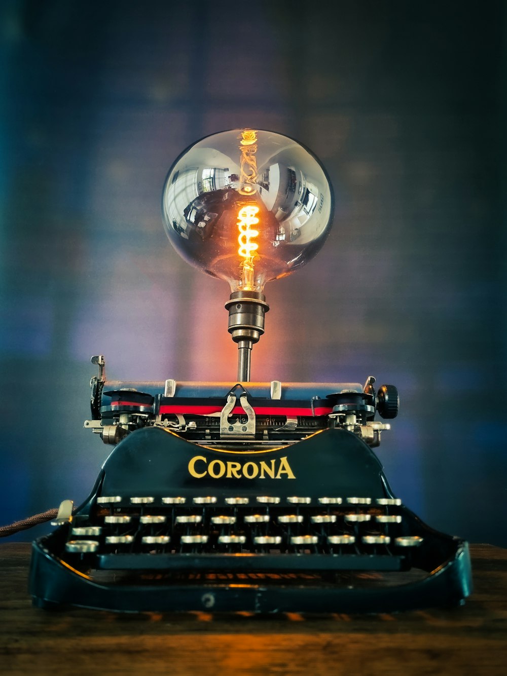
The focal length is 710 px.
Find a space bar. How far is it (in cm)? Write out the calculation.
Pixel: (248, 561)
Edges: (97, 561), (402, 564)
Size in the image = sqrt((402 - 97)**2 + (564 - 561)**2) = 305 px
Real size ~ 17.7 cm
Distance = focal length * real size / size in the image = 710 * 17.7 / 305 = 41.2 cm
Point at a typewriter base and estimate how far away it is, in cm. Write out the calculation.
Pixel: (243, 564)
Edges: (36, 540), (466, 548)
Size in the image = sqrt((466 - 36)**2 + (548 - 540)**2) = 430 px
Real size ~ 25.4 cm
Distance = focal length * real size / size in the image = 710 * 25.4 / 430 = 41.9 cm
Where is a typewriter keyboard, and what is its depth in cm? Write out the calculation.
Pixel: (243, 530)
Edges: (70, 530), (422, 538)
Size in the image = sqrt((422 - 70)**2 + (538 - 530)**2) = 352 px
Real size ~ 21.6 cm
Distance = focal length * real size / size in the image = 710 * 21.6 / 352 = 43.6 cm
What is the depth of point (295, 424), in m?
0.561
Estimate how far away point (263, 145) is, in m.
0.662
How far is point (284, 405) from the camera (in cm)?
55.8
